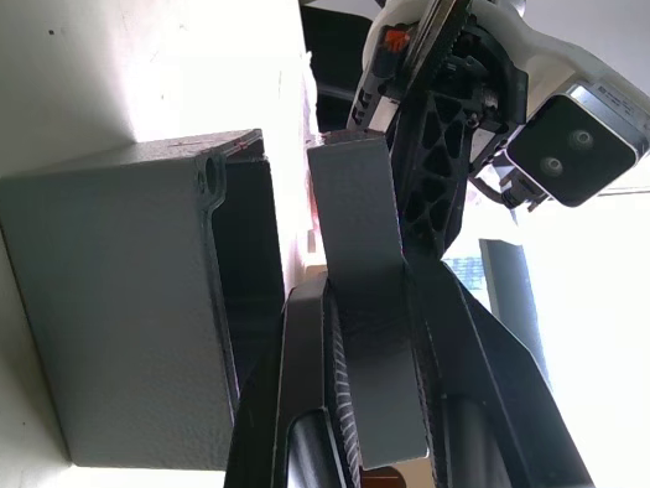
point (193, 336) z-depth:
4 inches.
point (193, 336) ↔ point (578, 124) distance:
6 inches.
depth of point (206, 87):
8 inches.
shallower of point (557, 86) and point (261, 86):
Point (557, 86).
measured depth of point (578, 124):
7 inches.
real distance point (261, 86) to point (400, 416):
11 inches.
estimated depth of point (400, 416):
4 inches.
